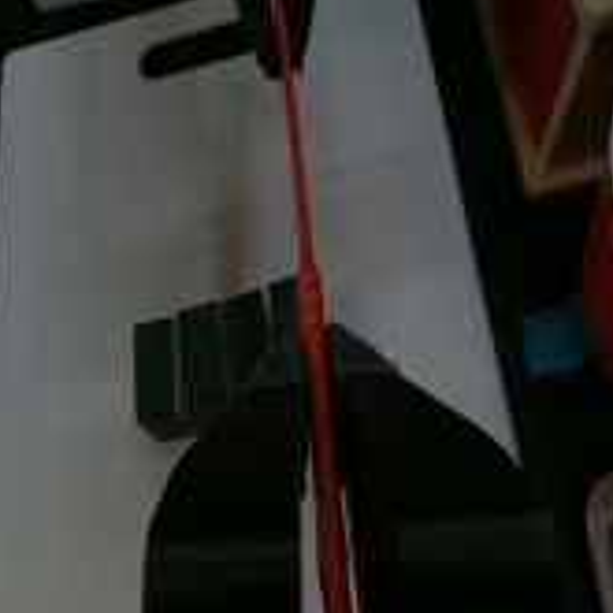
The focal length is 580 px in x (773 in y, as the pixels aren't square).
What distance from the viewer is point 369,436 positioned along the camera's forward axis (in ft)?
0.296

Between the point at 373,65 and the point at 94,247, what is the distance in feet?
0.572

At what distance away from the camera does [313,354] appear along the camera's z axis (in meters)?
0.121

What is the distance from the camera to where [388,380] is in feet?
0.348

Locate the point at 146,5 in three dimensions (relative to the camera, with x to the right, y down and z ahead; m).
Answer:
(-0.103, -0.145, 0.366)

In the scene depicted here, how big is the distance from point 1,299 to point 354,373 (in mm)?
276

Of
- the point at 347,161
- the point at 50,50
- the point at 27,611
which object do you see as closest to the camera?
the point at 27,611

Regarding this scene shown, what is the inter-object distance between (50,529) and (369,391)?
0.230 m

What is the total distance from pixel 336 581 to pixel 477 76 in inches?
10.62

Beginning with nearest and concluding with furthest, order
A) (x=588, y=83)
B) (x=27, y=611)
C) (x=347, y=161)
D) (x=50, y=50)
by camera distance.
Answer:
(x=588, y=83) → (x=27, y=611) → (x=347, y=161) → (x=50, y=50)

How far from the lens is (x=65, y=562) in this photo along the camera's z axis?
27.0cm

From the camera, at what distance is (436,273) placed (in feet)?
0.944

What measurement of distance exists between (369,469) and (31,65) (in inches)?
14.16

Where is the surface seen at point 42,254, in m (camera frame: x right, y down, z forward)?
(-0.149, -0.022, 0.322)

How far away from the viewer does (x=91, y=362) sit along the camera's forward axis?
11.77 inches

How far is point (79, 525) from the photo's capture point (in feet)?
0.900

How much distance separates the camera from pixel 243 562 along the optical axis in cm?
7.1

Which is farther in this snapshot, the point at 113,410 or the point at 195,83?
the point at 195,83

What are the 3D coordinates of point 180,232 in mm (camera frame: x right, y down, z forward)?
(-69, -30, 314)

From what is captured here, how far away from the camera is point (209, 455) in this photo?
8.7 cm

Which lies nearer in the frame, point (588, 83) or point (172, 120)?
point (588, 83)

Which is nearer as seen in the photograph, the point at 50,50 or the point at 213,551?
the point at 213,551

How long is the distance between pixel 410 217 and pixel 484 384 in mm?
74
